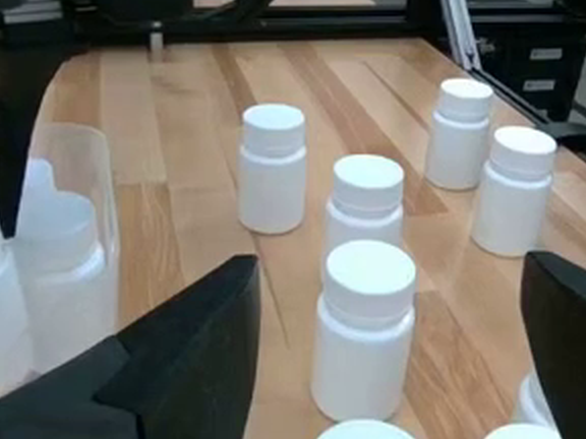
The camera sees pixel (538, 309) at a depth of 9.8 cm.
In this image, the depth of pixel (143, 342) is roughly 7.7 cm.
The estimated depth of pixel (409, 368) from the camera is 31.2 cm.
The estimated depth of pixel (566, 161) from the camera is 50.1 cm.
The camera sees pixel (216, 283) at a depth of 9.5 cm.
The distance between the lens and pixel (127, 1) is 22.1 cm.
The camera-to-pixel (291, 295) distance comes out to 35.5 cm.
